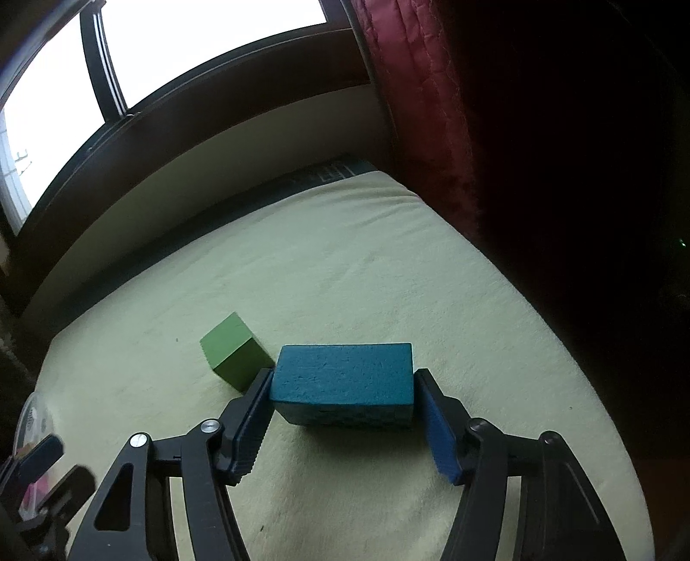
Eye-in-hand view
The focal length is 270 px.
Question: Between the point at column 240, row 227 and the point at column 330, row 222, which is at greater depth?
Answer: point at column 240, row 227

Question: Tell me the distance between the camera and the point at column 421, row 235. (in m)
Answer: 0.209

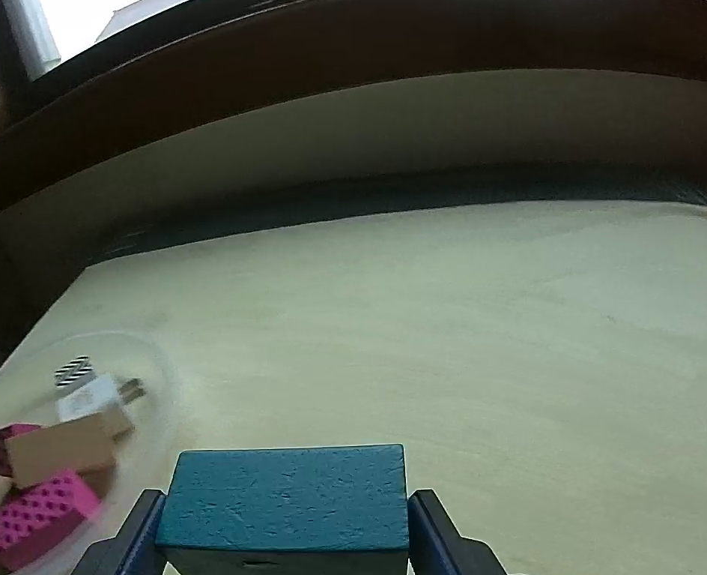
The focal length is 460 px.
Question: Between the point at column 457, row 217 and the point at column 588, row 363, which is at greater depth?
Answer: point at column 457, row 217

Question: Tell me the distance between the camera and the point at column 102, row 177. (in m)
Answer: 0.558

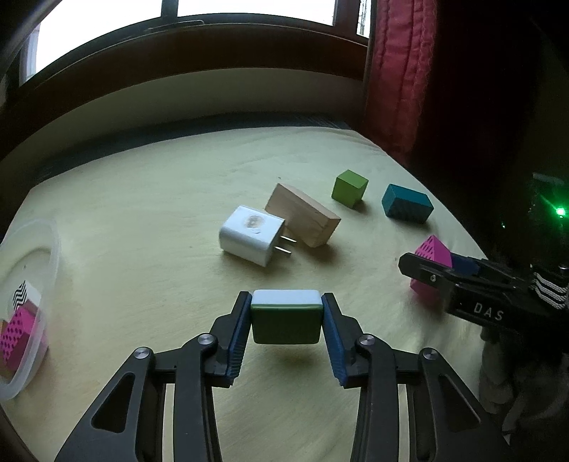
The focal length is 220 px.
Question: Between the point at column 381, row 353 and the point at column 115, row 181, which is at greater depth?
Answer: point at column 115, row 181

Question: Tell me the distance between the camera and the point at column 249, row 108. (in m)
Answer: 0.440

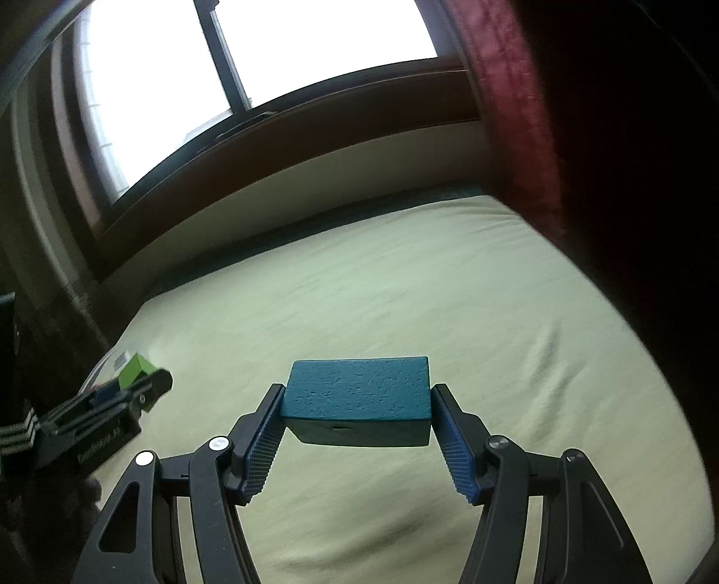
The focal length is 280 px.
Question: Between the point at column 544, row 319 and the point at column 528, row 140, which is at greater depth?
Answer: point at column 528, row 140

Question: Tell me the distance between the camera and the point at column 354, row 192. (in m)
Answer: 0.511

